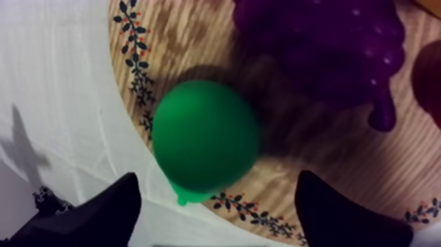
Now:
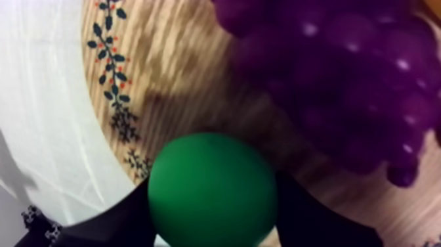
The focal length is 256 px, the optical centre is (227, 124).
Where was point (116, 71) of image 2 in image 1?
[137, 41]
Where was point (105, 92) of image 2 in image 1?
[127, 60]
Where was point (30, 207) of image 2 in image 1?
[41, 188]
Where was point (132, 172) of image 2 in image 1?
[146, 134]
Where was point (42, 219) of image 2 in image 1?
[53, 199]
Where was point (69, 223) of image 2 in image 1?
[80, 202]
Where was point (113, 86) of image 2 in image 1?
[134, 54]
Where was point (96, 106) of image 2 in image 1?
[118, 73]
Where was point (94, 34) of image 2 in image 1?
[120, 10]
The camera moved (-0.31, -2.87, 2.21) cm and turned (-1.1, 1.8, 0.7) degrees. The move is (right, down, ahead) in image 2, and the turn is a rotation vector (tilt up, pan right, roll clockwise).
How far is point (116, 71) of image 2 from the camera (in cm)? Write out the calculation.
Match in image 1: (137, 41)
Lens distortion: too large to triangulate
Depth ~ 14.0 cm
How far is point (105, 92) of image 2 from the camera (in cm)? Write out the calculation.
Match in image 1: (127, 60)
Lens distortion: too large to triangulate
Depth ~ 14.7 cm
